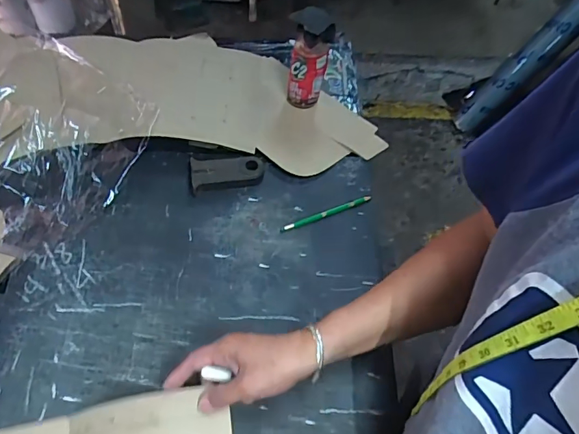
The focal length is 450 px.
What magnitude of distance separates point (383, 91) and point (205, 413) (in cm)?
192.4

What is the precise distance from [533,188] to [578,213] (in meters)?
0.04

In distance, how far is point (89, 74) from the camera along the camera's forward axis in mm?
750

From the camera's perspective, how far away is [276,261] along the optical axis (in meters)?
0.62

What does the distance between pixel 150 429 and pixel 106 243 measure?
268mm

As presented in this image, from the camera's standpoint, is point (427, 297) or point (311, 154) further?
point (311, 154)

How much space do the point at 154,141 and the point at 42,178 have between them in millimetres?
180

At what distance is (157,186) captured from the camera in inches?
26.28

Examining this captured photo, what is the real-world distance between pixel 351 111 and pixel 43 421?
66.2 cm

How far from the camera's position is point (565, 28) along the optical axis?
5.843ft

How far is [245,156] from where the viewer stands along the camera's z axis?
2.243 ft

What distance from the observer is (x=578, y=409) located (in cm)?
25.7

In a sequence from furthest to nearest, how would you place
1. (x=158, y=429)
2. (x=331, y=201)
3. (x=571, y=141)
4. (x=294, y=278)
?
(x=331, y=201), (x=294, y=278), (x=158, y=429), (x=571, y=141)

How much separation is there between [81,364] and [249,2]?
6.153 feet

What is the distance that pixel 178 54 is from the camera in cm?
83.1

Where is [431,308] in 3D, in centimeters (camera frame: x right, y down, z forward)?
(14.2, 9.3, 47.6)

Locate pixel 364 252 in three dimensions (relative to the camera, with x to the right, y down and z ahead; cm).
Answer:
(10.2, 5.0, 64.3)

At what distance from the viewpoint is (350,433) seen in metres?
0.52

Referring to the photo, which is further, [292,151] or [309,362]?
[292,151]

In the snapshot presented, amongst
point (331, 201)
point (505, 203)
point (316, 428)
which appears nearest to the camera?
point (505, 203)

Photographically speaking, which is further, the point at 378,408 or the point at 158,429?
the point at 378,408

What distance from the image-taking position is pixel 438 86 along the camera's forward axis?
6.972 ft

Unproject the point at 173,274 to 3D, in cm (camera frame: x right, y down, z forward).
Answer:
(-15.8, 7.9, 59.5)
